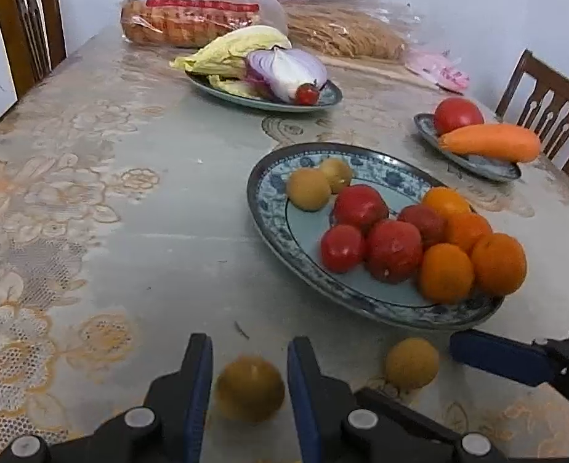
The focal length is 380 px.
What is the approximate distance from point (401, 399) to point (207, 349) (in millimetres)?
97

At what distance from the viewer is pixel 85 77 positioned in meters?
0.371

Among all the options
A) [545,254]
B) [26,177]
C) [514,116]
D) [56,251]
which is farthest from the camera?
[514,116]

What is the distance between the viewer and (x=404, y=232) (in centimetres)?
19.1

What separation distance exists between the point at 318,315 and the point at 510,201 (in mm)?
295

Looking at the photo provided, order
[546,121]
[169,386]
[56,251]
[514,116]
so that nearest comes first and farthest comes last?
[169,386]
[56,251]
[546,121]
[514,116]

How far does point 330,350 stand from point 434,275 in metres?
0.066

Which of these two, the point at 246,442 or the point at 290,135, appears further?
the point at 290,135

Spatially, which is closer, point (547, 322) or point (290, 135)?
point (547, 322)

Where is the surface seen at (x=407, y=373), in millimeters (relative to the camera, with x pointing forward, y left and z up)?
(144, -52, -58)

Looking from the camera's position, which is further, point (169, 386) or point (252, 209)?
point (252, 209)

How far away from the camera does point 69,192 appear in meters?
0.209

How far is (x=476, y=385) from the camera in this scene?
0.165 meters

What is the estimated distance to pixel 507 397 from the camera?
0.162 meters

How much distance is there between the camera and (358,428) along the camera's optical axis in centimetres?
7.5

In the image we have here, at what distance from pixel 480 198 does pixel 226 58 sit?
0.942 ft

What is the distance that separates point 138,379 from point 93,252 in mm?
77

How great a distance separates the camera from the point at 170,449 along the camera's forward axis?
6.8 centimetres

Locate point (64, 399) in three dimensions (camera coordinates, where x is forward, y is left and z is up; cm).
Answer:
(11.6, 8.3, -6.4)

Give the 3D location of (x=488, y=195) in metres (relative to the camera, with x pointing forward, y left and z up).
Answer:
(0.346, -0.210, 0.038)

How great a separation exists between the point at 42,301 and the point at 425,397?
18.4 centimetres

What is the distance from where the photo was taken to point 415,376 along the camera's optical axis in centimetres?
14.3

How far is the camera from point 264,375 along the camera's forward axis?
12.1 cm
